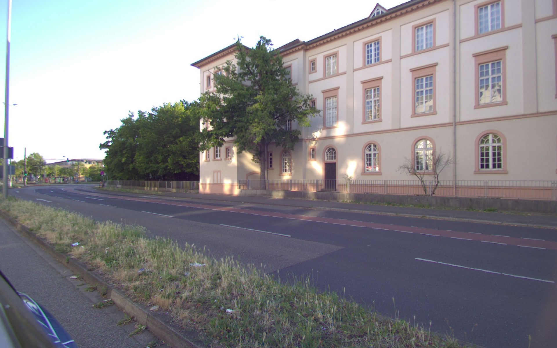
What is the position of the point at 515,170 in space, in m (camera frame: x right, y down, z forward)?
(13.17, -0.15, 15.77)

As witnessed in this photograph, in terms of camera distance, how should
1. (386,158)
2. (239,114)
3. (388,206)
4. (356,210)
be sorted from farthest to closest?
1. (239,114)
2. (386,158)
3. (388,206)
4. (356,210)

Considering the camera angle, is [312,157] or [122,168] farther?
[122,168]

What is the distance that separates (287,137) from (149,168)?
63.6ft

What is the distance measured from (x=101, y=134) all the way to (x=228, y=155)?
2968 cm

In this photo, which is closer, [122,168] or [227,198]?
[227,198]

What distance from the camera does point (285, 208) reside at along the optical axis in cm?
1634

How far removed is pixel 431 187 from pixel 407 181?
5.03 feet

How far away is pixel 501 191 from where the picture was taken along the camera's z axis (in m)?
16.1

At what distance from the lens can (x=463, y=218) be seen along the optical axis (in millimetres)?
11315

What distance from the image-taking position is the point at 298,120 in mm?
21906

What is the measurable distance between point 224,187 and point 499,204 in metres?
19.8

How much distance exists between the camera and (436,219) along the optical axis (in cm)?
1165

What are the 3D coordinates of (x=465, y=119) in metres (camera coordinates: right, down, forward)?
(11.52, -3.15, 17.41)

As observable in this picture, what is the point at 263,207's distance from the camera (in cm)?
1737

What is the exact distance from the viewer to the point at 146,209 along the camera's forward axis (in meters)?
14.9

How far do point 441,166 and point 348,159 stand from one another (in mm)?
6473

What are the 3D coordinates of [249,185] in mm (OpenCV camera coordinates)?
(-2250, 1124, 26200)

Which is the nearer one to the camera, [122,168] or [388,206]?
[388,206]

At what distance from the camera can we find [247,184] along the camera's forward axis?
2436 centimetres

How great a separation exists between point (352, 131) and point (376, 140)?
2153 mm

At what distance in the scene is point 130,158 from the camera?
40.8m

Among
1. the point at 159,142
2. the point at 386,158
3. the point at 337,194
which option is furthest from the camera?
the point at 159,142
